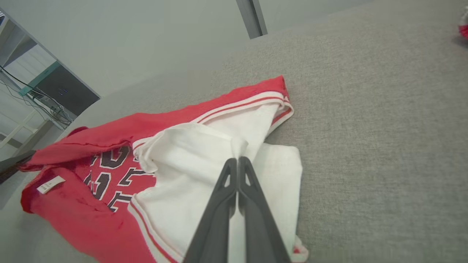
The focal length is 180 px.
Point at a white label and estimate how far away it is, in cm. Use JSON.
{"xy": [57, 180], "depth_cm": 24.9}
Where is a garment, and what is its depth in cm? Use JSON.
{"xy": [127, 223], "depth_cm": 15.7}
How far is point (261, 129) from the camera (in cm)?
13.4
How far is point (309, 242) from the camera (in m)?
0.107
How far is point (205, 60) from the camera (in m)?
0.352
